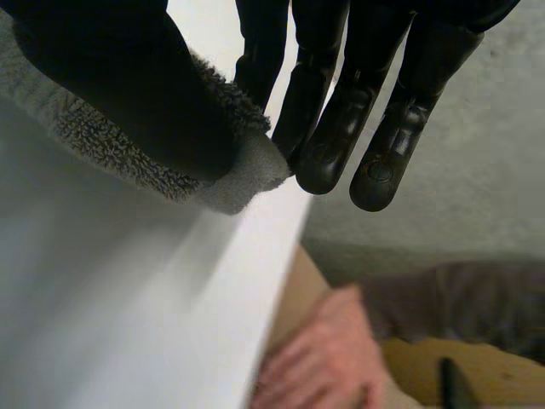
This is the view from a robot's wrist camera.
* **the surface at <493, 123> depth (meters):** 0.60
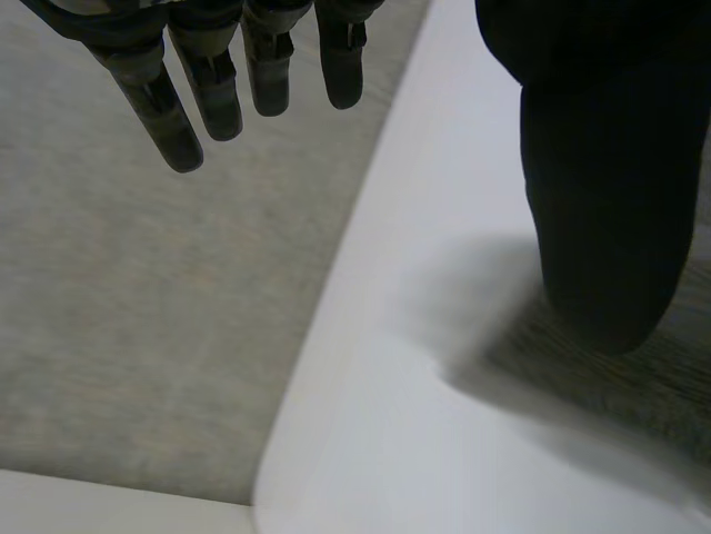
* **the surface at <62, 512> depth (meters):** 0.42
